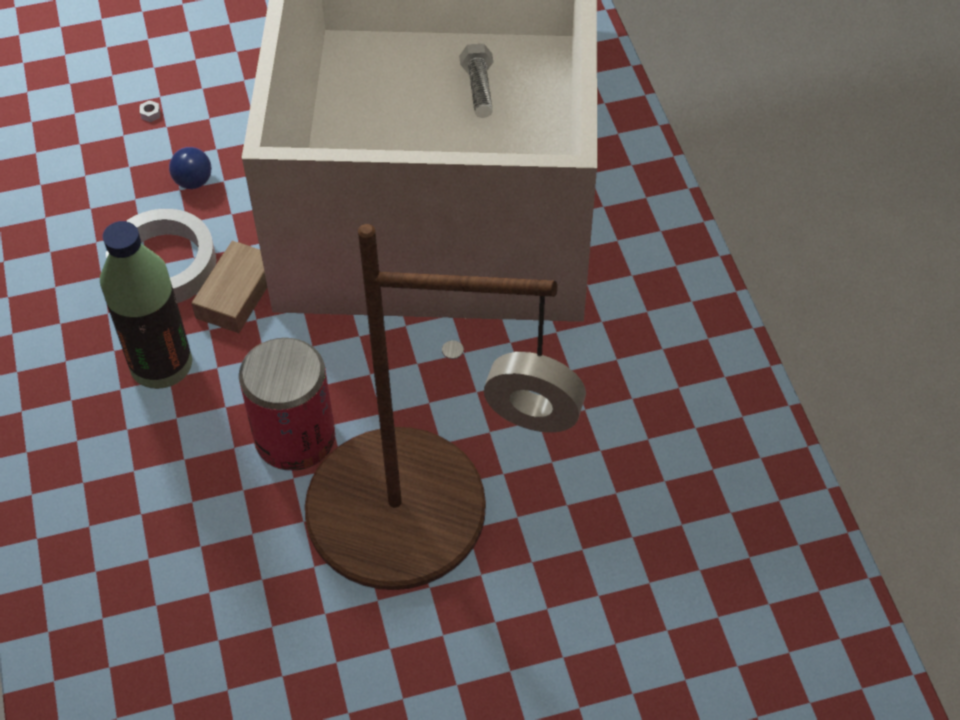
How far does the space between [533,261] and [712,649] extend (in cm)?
38.0

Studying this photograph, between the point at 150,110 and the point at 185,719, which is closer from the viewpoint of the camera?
the point at 185,719

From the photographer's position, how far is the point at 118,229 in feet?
4.184

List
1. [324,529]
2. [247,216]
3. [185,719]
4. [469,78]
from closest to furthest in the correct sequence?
[185,719] → [324,529] → [247,216] → [469,78]

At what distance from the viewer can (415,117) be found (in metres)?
1.602

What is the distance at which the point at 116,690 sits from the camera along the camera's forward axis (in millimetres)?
1244

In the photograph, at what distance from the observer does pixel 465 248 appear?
53.87 inches

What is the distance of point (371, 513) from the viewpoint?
1.320 metres

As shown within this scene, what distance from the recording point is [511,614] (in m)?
1.281

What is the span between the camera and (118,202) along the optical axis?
1.541m

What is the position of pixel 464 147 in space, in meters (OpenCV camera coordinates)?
(-0.016, -0.221, 1.578)

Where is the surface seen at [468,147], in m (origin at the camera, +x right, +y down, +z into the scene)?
(-0.012, -0.221, 1.578)

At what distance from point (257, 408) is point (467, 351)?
239mm

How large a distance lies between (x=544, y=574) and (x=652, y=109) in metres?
0.561

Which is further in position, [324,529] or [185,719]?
[324,529]

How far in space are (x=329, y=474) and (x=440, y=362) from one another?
6.38 inches

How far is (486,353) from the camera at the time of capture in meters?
1.433

